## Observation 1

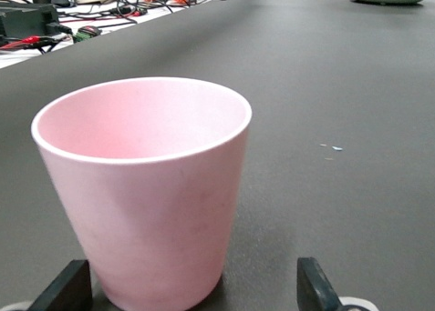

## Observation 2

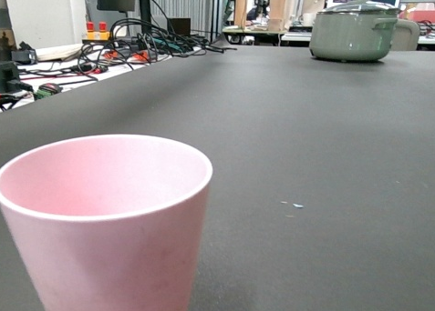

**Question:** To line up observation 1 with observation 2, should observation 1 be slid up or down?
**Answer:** down

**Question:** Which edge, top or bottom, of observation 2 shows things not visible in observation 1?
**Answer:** top

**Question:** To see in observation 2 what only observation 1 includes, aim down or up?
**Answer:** down

